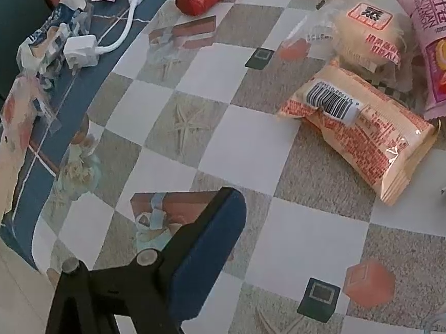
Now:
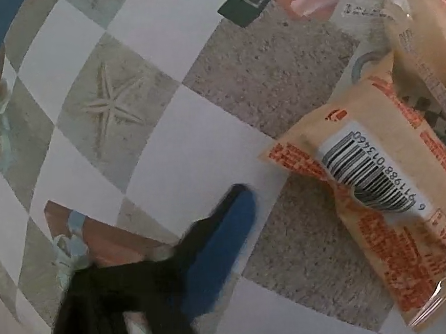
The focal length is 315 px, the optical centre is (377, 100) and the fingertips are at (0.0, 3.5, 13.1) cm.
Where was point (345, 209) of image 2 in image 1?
[326, 129]
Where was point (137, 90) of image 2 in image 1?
[202, 113]
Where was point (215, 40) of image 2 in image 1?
[246, 79]
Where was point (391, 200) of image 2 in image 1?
[340, 104]
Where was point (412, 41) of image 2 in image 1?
[343, 43]
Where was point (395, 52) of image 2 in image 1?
[339, 55]
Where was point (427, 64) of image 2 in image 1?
[352, 50]
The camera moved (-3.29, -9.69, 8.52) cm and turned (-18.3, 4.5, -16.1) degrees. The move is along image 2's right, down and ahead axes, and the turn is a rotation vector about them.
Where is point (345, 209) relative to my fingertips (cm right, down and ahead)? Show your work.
Match in image 1: (326, 129)
Lens distortion: small
With the camera's turn undone = (326, 129) rotated by (18.3, -4.5, 16.1) degrees = (307, 8)
Shift in y = 8 - 209 = -201 px
Pixels from centre = 8 - 100 = -92 px
Depth = (focal length × move down - pixels from centre × move ahead) / shift = (315 × (-9.69) - (-92) × 8.52) / (-201) = (-3052.35 - (-783.84)) / (-201) = -2268.51 / (-201) = 11.3 cm
Right of the camera ≈ -1.2 cm
Down from the camera ≈ 4.1 cm
From the fingertips = (right, down, depth) - fingertips = (-1.2, 4.1, 11.3) - (0.0, 3.5, 13.1) = (-1.2, 0.6, -1.8) cm
If I closed now, would that point be between the fingertips? yes
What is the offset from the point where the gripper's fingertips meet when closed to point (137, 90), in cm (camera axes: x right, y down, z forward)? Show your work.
Match in image 1: (202, 113)
Lens distortion: large, but it has little effect on this depth
With the camera's turn undone = (202, 113) rotated by (18.3, -4.5, 16.1) degrees = (174, -51)
Shift in y = -51 - 90 = -141 px
Pixels from centre = -51 - 100 = -151 px
Depth = (focal length × move down - pixels from centre × move ahead) / shift = (315 × (-9.69) - (-151) × 8.52) / (-141) = (-3052.35 - (-1286.52)) / (-141) = -1765.83 / (-141) = 12.5 cm
Right of the camera ≈ -12.0 cm
Down from the camera ≈ -0.5 cm
From the fingertips = (right, down, depth) - fingertips = (-12.0, -0.5, 12.5) - (0.0, 3.5, 13.1) = (-12.0, -4.0, -0.6) cm
If I closed now, would that point be between the fingertips? no
